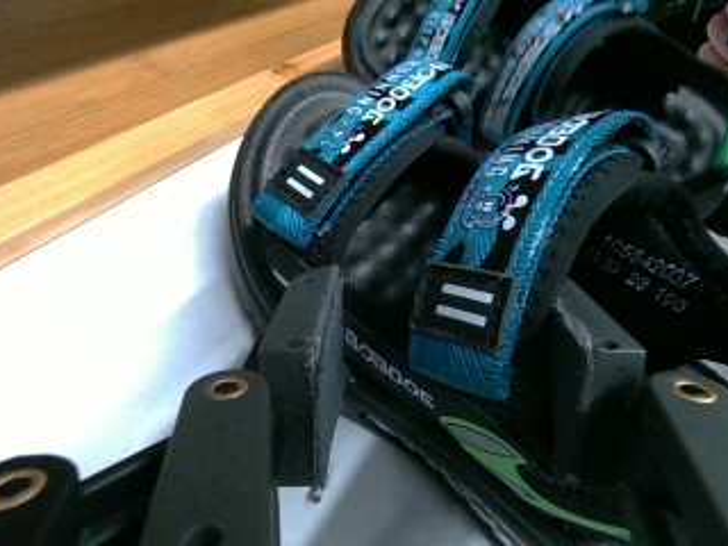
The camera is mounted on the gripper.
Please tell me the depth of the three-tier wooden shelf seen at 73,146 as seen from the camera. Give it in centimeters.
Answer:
18.3 cm.
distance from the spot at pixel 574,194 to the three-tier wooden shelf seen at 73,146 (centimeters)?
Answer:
17.6 cm.
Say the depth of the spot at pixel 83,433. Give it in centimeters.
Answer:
12.7 cm.
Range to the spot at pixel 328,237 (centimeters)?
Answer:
11.1 cm.
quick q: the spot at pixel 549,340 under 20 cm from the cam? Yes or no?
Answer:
Yes.
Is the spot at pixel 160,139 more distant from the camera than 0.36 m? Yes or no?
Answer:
No.
